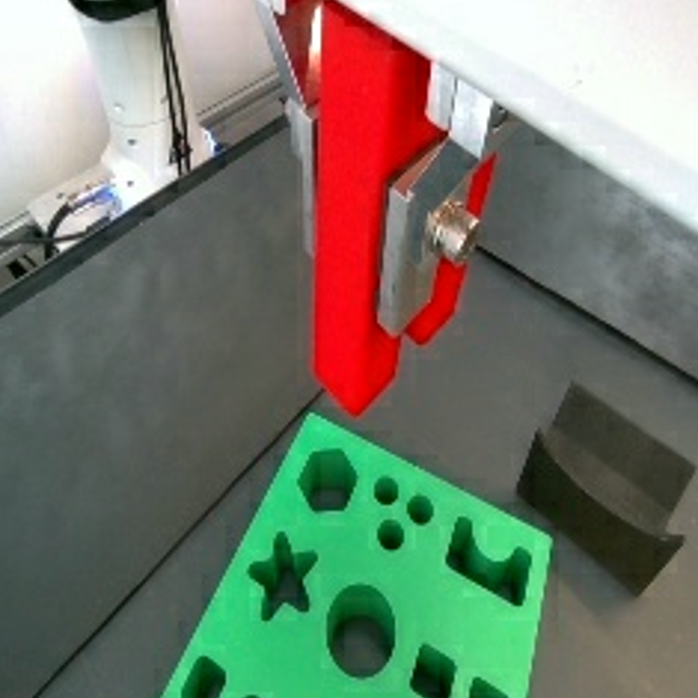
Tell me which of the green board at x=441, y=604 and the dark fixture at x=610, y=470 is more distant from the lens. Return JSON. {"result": "dark fixture"}
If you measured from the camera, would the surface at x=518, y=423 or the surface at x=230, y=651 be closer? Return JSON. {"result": "surface at x=230, y=651"}
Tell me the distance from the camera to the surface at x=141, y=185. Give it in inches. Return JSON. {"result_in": 23.5}
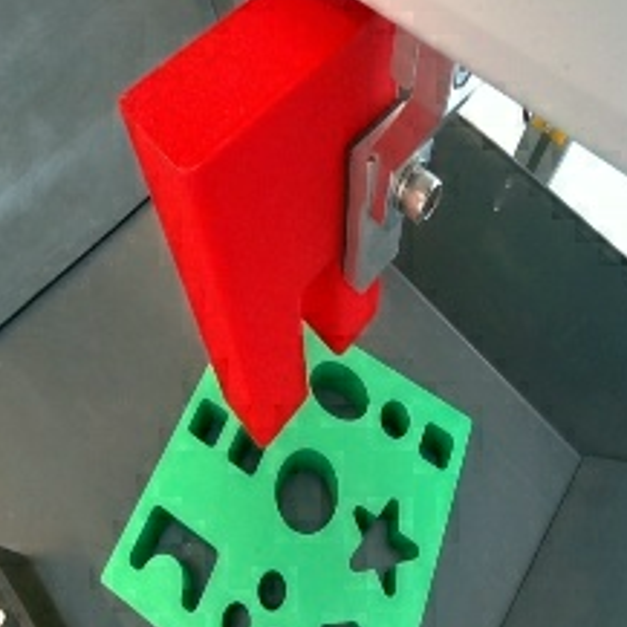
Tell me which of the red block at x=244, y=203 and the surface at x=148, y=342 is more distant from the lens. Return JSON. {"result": "surface at x=148, y=342"}
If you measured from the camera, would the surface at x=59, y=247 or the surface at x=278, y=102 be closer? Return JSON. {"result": "surface at x=278, y=102"}
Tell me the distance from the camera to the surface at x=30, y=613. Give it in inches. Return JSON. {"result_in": 13.0}
